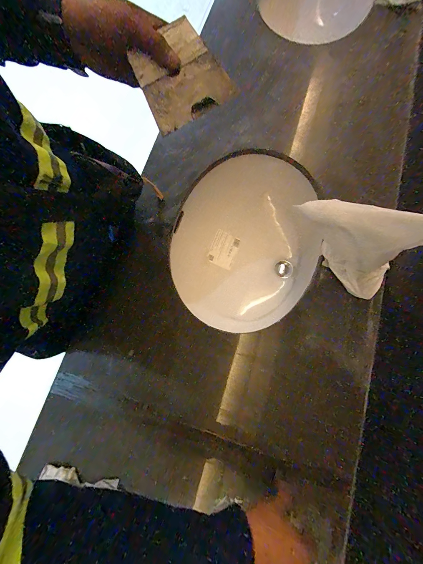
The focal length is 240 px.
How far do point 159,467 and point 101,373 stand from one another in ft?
0.667

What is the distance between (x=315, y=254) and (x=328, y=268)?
19.0cm

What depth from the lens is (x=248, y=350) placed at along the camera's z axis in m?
0.495

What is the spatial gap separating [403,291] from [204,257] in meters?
0.448

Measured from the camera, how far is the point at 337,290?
1.608 ft

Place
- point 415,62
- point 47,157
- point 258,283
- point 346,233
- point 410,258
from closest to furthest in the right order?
point 415,62, point 47,157, point 346,233, point 410,258, point 258,283

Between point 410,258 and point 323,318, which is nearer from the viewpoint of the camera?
point 410,258

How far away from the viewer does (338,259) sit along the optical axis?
47.7 cm

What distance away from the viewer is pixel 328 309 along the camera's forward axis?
49.0cm

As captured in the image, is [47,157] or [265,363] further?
[265,363]

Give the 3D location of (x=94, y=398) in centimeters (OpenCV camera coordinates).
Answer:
(-22.9, 22.8, 49.0)

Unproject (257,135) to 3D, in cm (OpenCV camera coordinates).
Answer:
(9.9, -31.4, 50.7)

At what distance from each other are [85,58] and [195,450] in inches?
24.68

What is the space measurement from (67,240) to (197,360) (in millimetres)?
332

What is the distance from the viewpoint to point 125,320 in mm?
522

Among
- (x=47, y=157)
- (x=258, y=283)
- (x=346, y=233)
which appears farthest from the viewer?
(x=258, y=283)

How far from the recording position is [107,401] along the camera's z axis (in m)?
0.491

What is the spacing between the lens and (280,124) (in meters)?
0.434

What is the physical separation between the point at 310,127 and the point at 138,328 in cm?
50.2

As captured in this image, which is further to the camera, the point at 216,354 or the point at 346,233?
the point at 216,354

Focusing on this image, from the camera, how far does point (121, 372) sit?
0.509m

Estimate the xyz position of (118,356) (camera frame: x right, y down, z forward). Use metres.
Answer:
(-0.192, 0.155, 0.515)

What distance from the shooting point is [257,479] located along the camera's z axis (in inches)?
17.84
